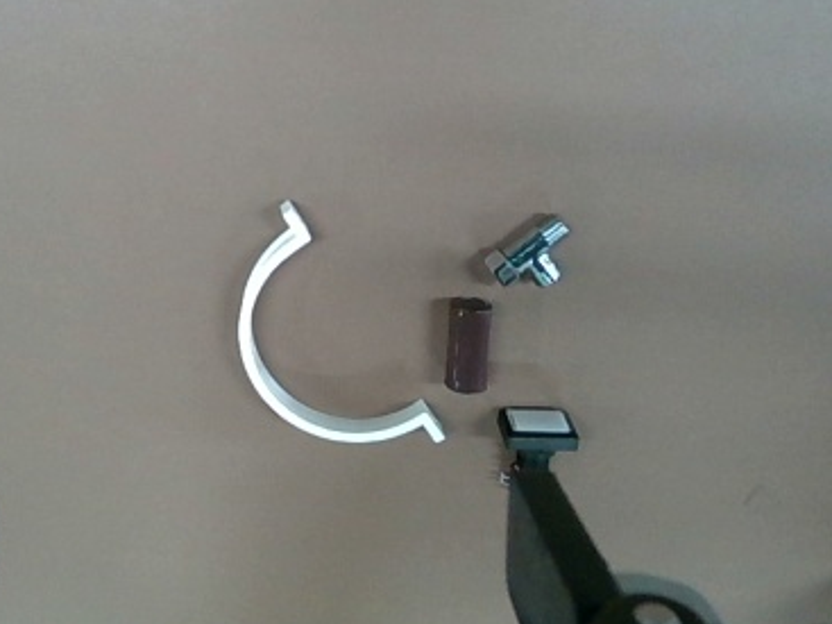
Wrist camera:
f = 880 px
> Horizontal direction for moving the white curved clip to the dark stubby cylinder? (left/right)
right
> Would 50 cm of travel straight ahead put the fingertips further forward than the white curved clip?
Yep
